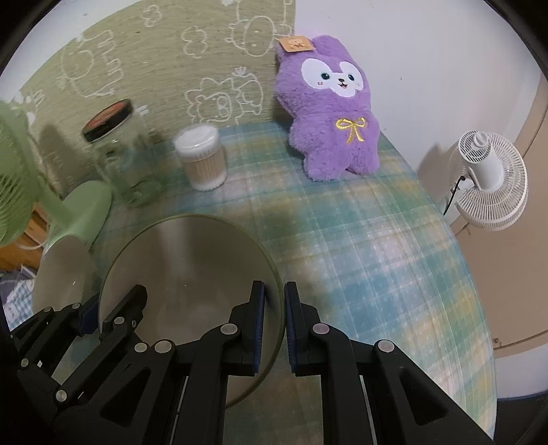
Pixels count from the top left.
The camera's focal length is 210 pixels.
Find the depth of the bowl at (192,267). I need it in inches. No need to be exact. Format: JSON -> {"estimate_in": 6}
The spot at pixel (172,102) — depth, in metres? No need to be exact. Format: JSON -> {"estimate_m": 0.26}
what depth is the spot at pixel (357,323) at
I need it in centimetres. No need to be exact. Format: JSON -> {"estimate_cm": 18}
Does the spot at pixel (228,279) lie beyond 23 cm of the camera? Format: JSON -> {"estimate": false}
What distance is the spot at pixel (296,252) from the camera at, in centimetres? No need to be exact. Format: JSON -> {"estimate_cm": 22}
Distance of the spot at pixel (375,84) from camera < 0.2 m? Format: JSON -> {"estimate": false}
